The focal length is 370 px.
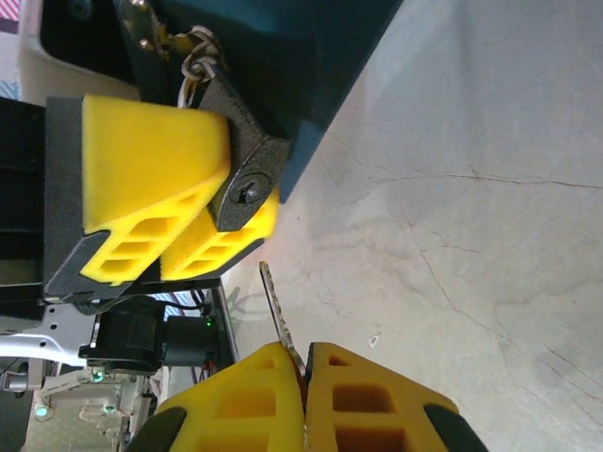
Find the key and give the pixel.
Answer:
[273, 305]

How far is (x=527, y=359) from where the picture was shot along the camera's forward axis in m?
0.113

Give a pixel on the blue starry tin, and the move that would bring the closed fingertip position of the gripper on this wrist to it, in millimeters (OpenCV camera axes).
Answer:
[311,56], offset (2, -77, -2)

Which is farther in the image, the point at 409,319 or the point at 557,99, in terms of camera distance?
the point at 409,319

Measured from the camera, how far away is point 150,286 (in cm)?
14.6

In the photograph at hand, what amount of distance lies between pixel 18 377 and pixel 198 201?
1.111 m

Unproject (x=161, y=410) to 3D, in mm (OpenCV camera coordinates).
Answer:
(-23, 31, 62)

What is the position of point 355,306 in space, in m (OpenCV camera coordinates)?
(0.032, 0.044, 0.204)

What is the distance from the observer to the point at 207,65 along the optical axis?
0.333ft

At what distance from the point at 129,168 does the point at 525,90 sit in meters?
0.130

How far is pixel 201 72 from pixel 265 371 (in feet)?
0.272

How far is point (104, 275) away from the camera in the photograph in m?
0.110

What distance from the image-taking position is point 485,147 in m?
0.140

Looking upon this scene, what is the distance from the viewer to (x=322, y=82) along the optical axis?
93 millimetres

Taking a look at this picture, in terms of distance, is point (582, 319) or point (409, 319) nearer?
point (582, 319)

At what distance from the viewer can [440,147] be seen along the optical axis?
6.39 inches

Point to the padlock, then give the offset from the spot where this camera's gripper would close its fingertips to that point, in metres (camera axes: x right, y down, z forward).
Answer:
[248, 175], offset (-0.013, -0.048, -0.003)

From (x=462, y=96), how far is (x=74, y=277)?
15.9cm

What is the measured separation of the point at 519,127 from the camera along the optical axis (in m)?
0.128

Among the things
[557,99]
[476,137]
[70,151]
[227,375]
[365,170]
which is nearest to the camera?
[227,375]
